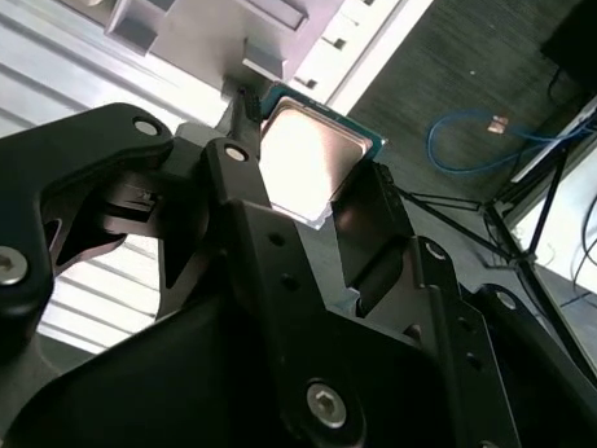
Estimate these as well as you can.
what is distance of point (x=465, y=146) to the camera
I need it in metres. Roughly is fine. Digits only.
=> 1.45
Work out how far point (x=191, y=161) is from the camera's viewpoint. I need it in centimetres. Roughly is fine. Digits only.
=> 11
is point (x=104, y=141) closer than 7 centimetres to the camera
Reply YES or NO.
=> NO
